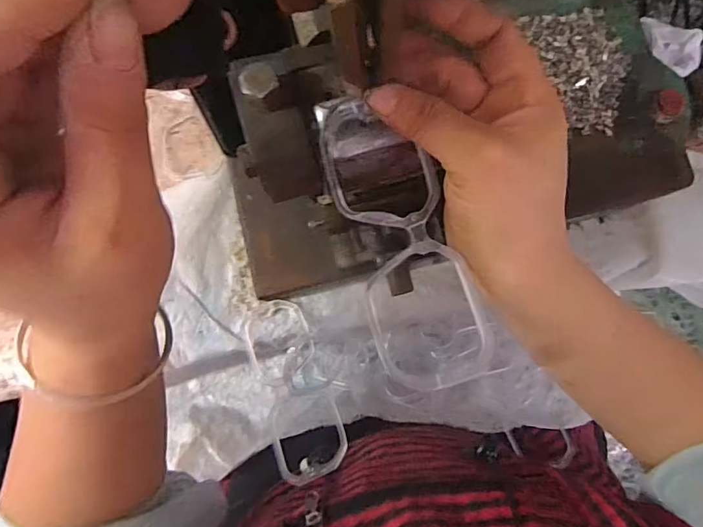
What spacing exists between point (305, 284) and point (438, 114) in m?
0.218

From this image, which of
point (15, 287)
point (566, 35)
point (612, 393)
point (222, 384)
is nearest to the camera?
point (15, 287)

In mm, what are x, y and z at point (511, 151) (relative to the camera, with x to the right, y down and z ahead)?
(67, -47, 198)

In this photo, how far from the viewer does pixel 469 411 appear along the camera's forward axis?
52.3cm

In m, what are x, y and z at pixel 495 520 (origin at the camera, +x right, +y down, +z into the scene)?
(0.082, 0.146, 0.277)

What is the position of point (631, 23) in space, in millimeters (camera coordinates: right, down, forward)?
(245, -210, 399)

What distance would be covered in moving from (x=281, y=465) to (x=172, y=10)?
332mm

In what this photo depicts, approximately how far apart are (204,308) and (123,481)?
0.180 m

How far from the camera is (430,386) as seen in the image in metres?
0.517

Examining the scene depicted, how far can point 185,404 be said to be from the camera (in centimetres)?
58.0

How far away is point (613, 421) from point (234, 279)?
0.327m

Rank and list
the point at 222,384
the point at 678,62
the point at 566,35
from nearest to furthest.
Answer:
the point at 566,35 < the point at 678,62 < the point at 222,384

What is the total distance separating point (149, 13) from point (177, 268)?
34.4cm

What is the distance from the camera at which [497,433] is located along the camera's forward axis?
0.505m

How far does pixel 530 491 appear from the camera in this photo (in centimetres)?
30.3

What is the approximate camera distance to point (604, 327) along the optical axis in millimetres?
247

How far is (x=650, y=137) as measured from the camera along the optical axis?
0.386 m

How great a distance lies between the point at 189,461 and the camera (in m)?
0.507

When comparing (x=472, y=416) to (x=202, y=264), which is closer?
(x=202, y=264)

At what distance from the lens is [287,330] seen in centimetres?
45.1

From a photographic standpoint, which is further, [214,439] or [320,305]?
[214,439]

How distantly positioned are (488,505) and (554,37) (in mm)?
365

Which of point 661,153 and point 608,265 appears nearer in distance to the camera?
point 661,153
